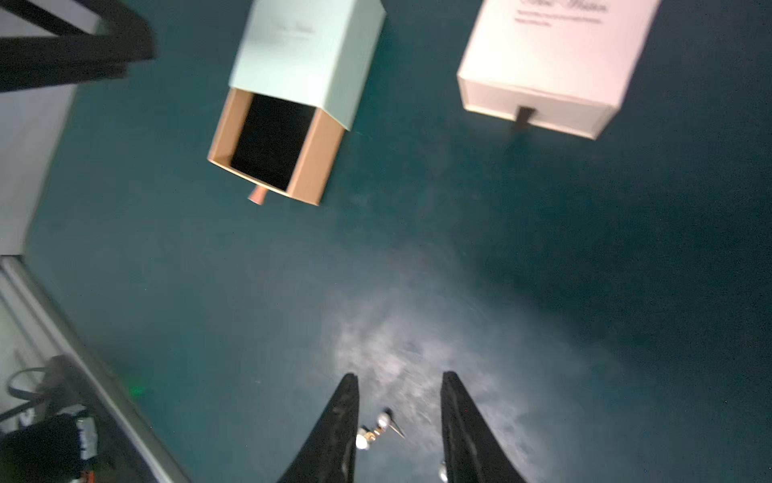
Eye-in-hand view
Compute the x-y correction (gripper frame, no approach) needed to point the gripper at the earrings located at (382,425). 0.9 centimeters to the left, 10.4 centimeters down.
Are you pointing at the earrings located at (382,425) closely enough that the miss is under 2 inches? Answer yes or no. No.
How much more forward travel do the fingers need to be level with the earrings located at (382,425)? 5.2 centimeters.
